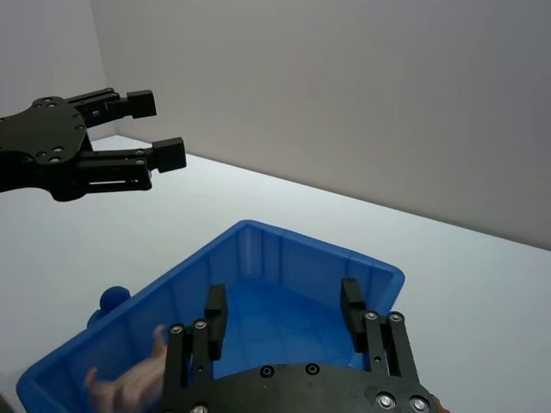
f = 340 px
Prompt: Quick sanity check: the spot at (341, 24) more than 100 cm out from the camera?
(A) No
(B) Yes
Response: (A) No

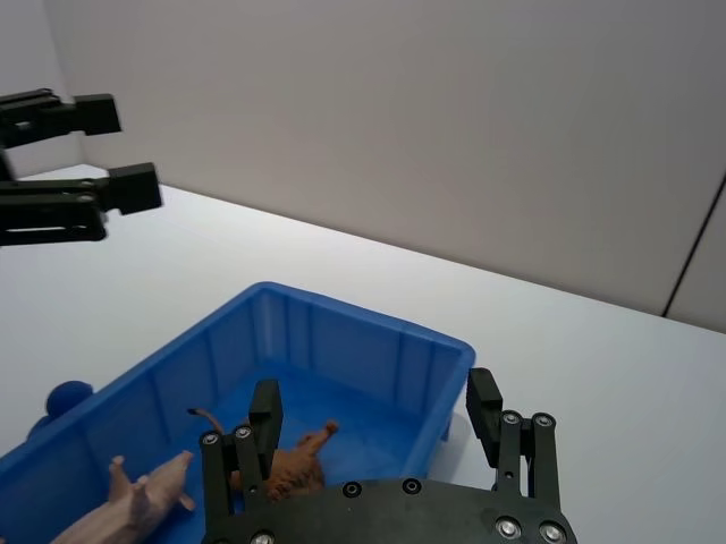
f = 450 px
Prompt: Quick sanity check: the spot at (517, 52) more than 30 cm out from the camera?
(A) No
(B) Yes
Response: (B) Yes

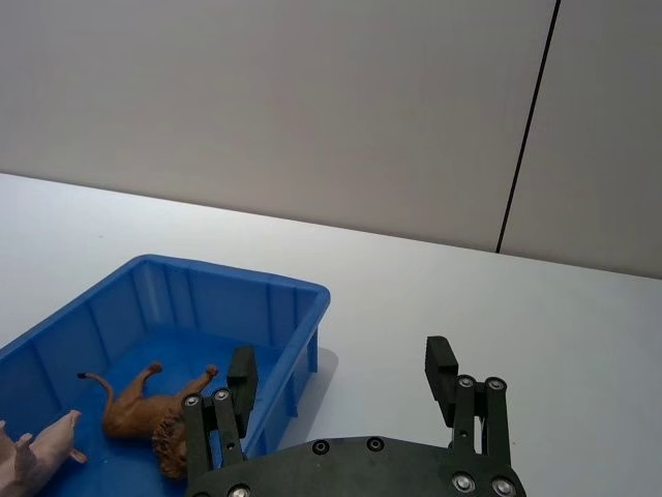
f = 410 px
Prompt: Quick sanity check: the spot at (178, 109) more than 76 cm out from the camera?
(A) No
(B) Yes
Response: (A) No

